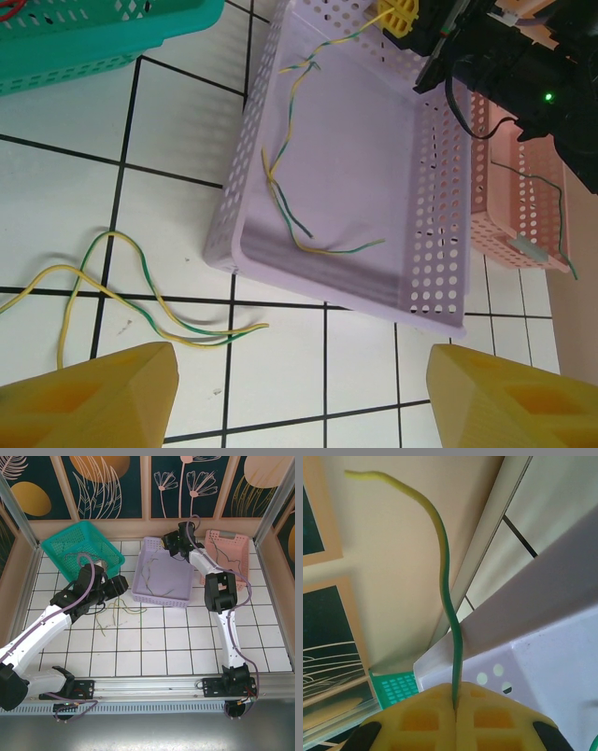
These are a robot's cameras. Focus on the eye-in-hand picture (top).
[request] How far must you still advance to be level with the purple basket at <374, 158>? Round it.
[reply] 37 cm.
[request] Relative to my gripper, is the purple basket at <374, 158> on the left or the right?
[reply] Right.
